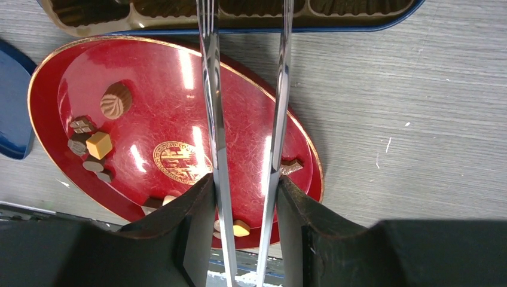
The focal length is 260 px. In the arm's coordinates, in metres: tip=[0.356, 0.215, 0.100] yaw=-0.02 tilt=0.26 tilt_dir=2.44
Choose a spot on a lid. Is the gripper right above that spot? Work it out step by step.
Lid: at (16, 64)
Where the gripper would land: (245, 178)
Gap right in the picture ≈ -0.235 m
Gap up in the picture ≈ 0.013 m
Picture right, in the arm's axes = (cos(yaw), sin(yaw)) = (cos(-0.02), sin(-0.02)) = (1.000, -0.020)
Picture up, in the arm's axes = (-sin(yaw), cos(yaw)) = (0.020, 1.000)
Move = gap right × picture right + gap up × picture up = -0.235 × (1.000, -0.020) + 0.013 × (0.020, 1.000) = (-0.235, 0.018) m
Goal = tip + move = (0.356, 0.215) + (-0.235, 0.018) = (0.121, 0.233) m
Distance to move = √((-0.235)² + 0.018²) = 0.236 m
Lined up (within 0.02 m)? 0.236 ≥ 0.02, so no
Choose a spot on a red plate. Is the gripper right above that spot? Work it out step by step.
Red plate: at (159, 133)
Where the gripper would land: (245, 178)
Gap right in the picture ≈ -0.110 m
Gap up in the picture ≈ -0.051 m (measured parallel to the ground, though from here the point appears above the landing spot)
Picture right, in the arm's axes = (cos(yaw), sin(yaw)) = (cos(-0.02), sin(-0.02)) = (1.000, -0.020)
Picture up, in the arm's axes = (-sin(yaw), cos(yaw)) = (0.020, 1.000)
Move = gap right × picture right + gap up × picture up = -0.110 × (1.000, -0.020) + (-0.051) × (0.020, 1.000) = (-0.111, -0.049) m
Goal = tip + move = (0.356, 0.215) + (-0.111, -0.049) = (0.245, 0.166) m
Distance to move = √((-0.111)² + (-0.049)²) = 0.121 m
Lined up (within 0.02 m)? 0.121 ≥ 0.02, so no
